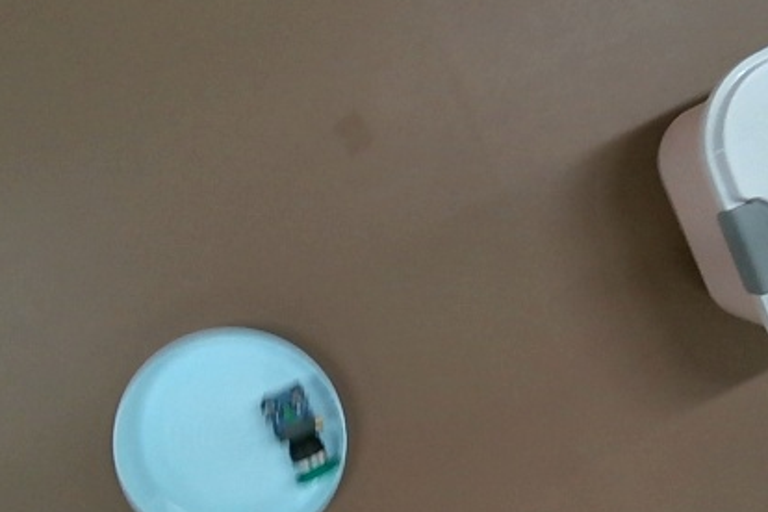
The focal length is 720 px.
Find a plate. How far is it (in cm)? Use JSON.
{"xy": [208, 477], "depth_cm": 59.9}
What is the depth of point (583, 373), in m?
0.644
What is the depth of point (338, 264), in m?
0.600
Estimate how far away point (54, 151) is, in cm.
55.7
